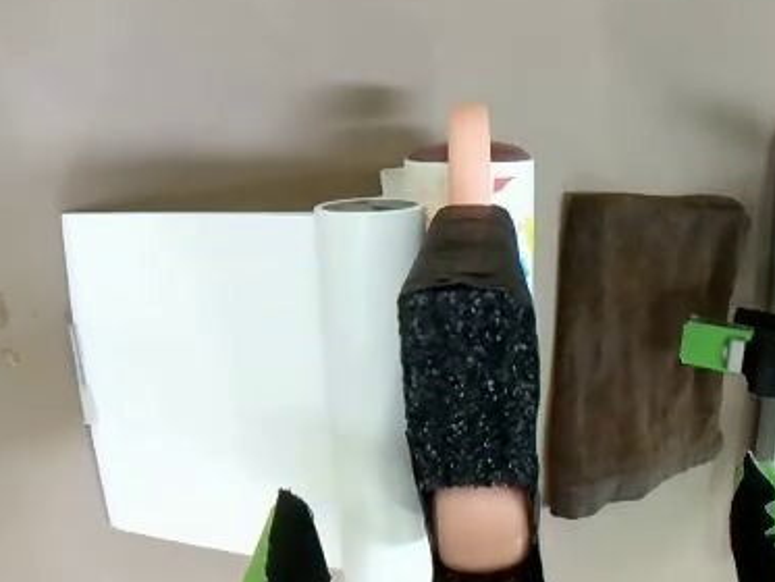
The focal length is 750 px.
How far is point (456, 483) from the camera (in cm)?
11.3
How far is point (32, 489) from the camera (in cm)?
20.3
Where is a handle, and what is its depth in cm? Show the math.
Pixel: (474, 391)
Edges: (406, 413), (539, 404)
Size in the image = √((539 - 406)² + (413 - 404)²) = 133 px
Actual size ≈ 2.0 cm
Distance = focal length · actual size / size in the image = 750 · 2.0 / 133 = 11.3 cm
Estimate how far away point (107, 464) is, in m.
0.216
